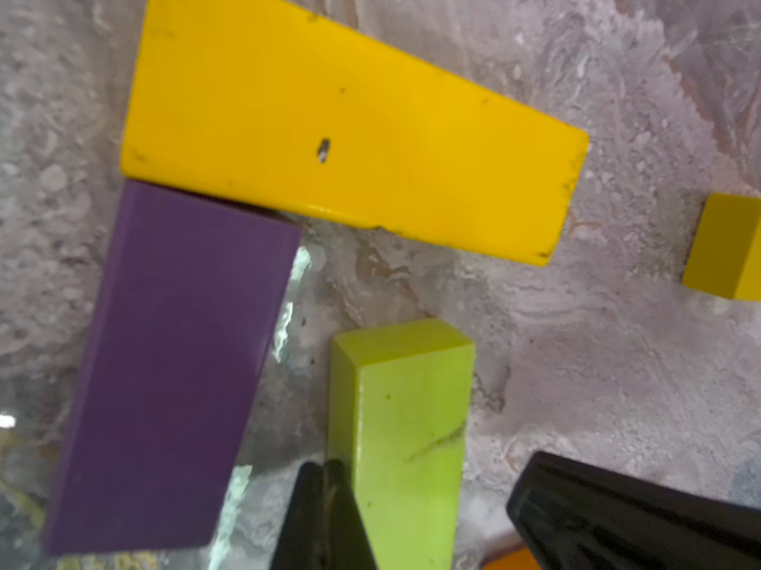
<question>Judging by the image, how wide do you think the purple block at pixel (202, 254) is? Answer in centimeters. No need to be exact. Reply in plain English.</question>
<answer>In reality, the purple block at pixel (202, 254) is 3 centimeters wide.</answer>
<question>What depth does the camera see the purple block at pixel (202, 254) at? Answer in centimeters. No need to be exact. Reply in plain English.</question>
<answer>The purple block at pixel (202, 254) lies at roughly 7 centimeters from the camera.</answer>
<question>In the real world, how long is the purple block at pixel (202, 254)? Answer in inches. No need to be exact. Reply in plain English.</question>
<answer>At full length, the purple block at pixel (202, 254) measures close to 2 inches.</answer>
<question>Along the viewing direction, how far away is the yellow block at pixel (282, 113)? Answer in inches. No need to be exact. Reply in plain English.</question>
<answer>The yellow block at pixel (282, 113) lies at roughly 3 inches from the camera.</answer>
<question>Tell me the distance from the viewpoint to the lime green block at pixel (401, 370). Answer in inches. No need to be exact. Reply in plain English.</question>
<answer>Looking through the camera, the lime green block at pixel (401, 370) is about 4 inches away.</answer>
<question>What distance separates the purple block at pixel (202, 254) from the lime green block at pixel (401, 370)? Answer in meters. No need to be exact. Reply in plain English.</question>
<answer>The actual distance between the purple block at pixel (202, 254) and the lime green block at pixel (401, 370) is close to 0.05 meters.</answer>
